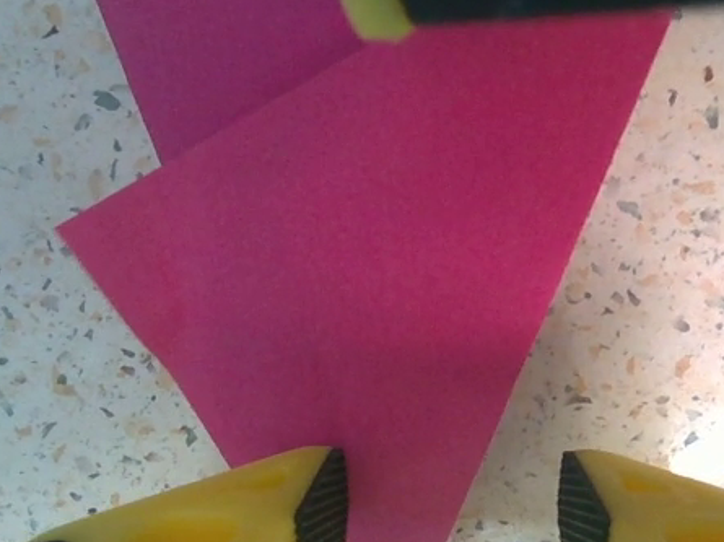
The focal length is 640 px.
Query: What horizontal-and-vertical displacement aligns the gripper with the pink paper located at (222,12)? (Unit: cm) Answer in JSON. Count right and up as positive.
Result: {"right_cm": -4.0, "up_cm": 6.0}
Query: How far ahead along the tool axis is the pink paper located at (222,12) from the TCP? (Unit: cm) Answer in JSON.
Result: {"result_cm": 4.6}
